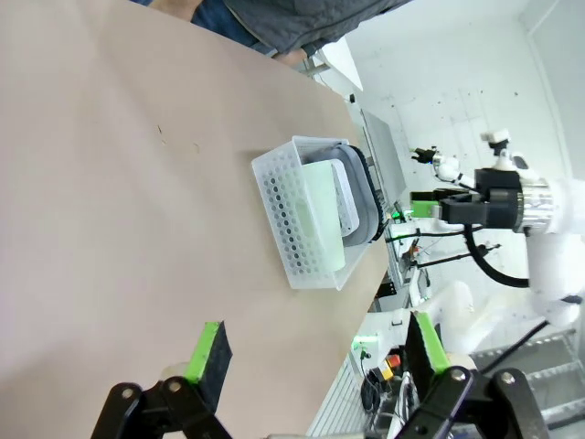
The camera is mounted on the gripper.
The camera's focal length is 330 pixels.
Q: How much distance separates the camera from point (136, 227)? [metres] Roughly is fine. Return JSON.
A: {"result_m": 0.26}
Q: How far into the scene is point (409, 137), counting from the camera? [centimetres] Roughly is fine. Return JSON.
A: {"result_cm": 301}
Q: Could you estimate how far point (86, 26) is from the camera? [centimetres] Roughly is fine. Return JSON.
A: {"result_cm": 23}
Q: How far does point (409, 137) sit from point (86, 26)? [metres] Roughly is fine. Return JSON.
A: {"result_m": 3.15}
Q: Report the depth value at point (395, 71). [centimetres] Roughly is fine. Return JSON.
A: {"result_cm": 290}
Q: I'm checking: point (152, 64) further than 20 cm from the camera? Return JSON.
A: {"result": true}
